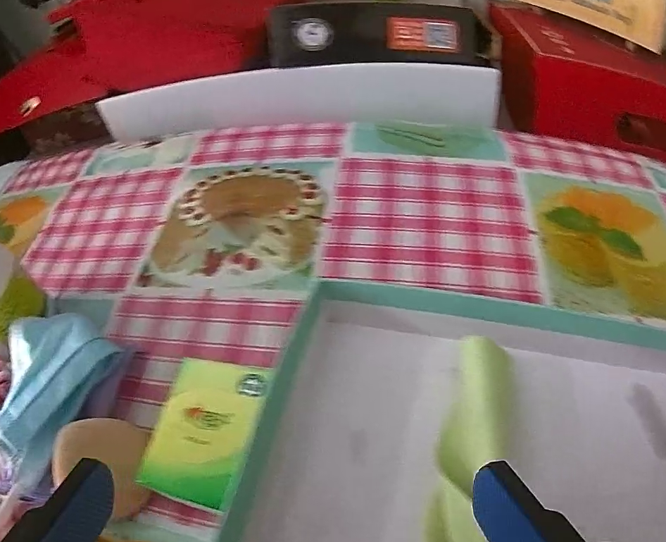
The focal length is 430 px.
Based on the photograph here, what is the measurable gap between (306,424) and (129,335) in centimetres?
11.8

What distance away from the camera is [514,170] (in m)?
0.275

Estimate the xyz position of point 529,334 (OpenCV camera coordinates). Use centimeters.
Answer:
(8.9, 2.6, 18.1)

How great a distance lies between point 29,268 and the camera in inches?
10.82

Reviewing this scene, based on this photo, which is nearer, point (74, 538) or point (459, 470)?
point (74, 538)

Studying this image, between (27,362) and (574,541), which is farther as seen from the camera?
(27,362)

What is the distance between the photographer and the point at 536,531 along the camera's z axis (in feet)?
0.227

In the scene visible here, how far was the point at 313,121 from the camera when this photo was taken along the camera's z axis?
0.377m

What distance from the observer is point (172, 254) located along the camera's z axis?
260 millimetres

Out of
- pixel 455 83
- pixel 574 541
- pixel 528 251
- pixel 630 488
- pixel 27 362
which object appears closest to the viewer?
pixel 574 541

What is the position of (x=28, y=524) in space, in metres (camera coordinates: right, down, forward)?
(-0.061, 0.049, 0.060)

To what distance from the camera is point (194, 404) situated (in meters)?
0.165

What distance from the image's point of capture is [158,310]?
0.232 metres

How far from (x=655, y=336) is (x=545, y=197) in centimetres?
12.2

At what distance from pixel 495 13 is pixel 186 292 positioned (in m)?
0.510

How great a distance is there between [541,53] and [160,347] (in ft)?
1.310

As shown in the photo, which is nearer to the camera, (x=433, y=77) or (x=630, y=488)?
(x=630, y=488)

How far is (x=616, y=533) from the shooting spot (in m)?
0.125

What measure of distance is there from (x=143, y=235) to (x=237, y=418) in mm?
172

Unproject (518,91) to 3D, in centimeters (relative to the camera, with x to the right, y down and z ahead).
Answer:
(19.3, -18.9, 39.3)

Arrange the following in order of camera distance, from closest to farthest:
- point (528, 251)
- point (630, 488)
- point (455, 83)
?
point (630, 488) < point (528, 251) < point (455, 83)

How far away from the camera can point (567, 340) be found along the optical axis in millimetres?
176

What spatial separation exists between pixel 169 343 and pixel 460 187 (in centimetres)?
19.9
